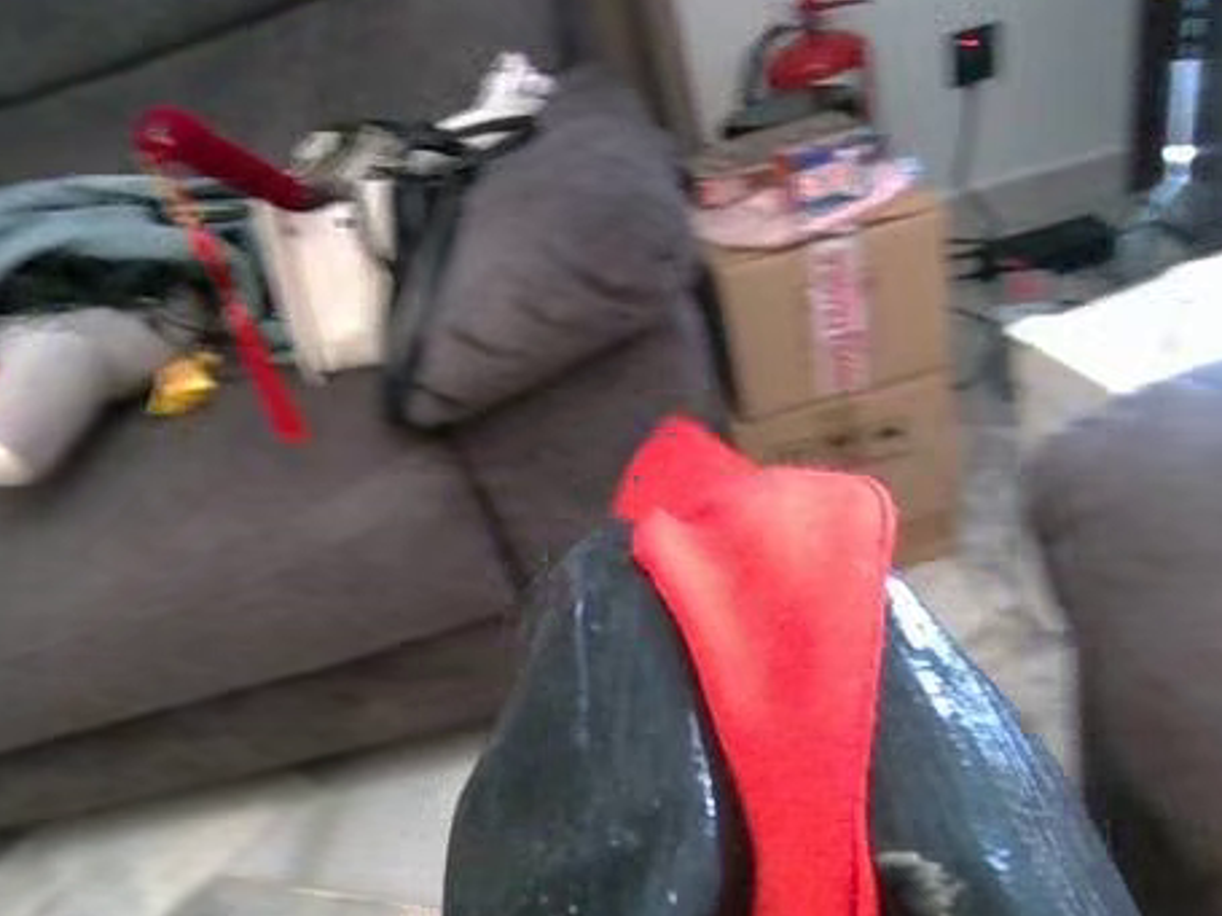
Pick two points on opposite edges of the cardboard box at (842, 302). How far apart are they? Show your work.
True size ≈ 21.3 cm
Edge pixels: (729, 331), (942, 277)
Size in the image = √((942 − 729)² + (331 − 277)²) = 220 px
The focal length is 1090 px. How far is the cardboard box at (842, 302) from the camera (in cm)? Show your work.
Depth = focal length × true size ÷ size in the image = 1090 × 21.3 ÷ 220 = 105.5 cm
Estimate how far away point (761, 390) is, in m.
1.103
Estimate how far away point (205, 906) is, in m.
1.120
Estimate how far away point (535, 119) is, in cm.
104.8
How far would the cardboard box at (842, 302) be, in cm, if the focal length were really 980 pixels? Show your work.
Depth = focal length × true size ÷ size in the image = 980 × 21.3 ÷ 220 = 94.9 cm
